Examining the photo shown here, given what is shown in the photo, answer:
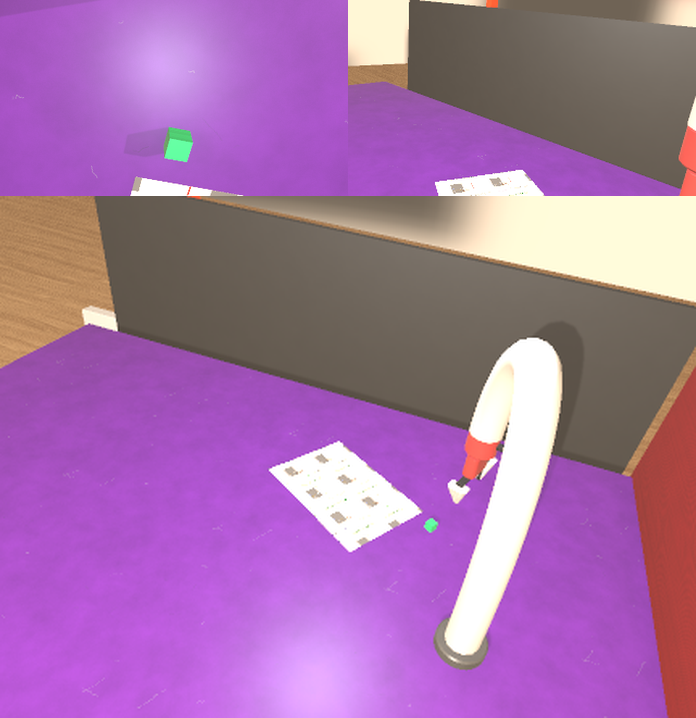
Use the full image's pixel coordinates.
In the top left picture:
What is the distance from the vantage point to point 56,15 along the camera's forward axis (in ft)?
0.664

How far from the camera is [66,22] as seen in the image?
205mm

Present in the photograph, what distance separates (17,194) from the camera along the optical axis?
0.259 m

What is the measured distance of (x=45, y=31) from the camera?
0.676 feet

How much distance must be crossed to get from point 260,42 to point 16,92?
0.603 ft

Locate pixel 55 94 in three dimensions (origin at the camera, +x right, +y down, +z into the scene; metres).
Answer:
(-0.090, -0.002, 0.225)

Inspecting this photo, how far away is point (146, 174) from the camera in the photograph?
259 millimetres

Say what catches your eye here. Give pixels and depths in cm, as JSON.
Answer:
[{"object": "cube", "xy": [177, 144], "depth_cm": 22.8}]

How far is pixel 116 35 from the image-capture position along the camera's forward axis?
211 mm

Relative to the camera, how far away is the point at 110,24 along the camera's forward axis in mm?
207

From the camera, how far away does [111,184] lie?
0.261 metres

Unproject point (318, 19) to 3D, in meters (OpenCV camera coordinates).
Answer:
(0.101, -0.055, 0.216)
